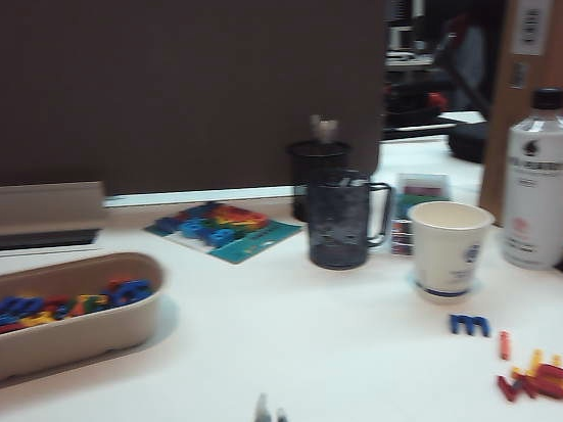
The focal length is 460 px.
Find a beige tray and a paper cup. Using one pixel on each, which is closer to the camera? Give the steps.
Beige tray: at (25, 352), depth ≈ 34.5 cm
Paper cup: at (449, 230), depth ≈ 41.3 cm
Depths: 34.5 < 41.3
Closer to the camera: beige tray
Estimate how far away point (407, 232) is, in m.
0.548
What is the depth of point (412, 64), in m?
3.587
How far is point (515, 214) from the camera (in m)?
0.510
